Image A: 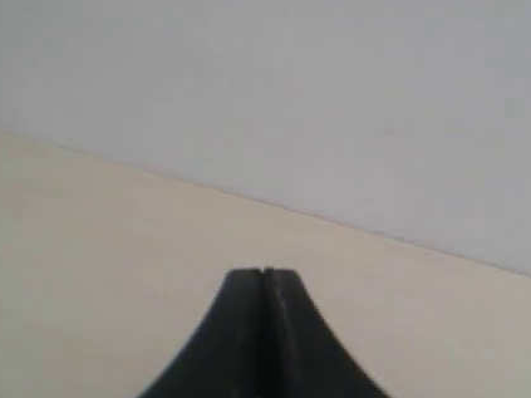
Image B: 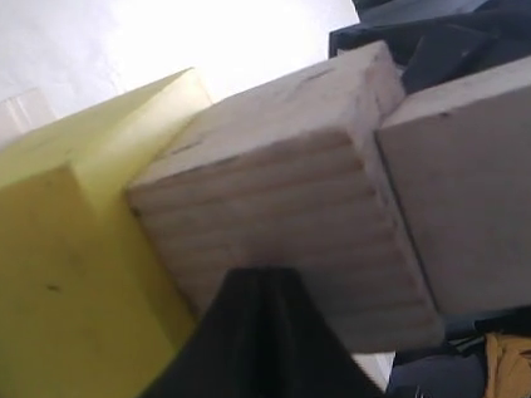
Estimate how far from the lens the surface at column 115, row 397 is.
0.146 m.
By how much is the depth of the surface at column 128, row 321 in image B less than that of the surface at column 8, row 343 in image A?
0.297 m.
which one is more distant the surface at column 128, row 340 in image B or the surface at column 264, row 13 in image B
The surface at column 264, row 13 in image B.
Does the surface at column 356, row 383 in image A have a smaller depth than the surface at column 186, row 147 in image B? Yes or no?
Yes.
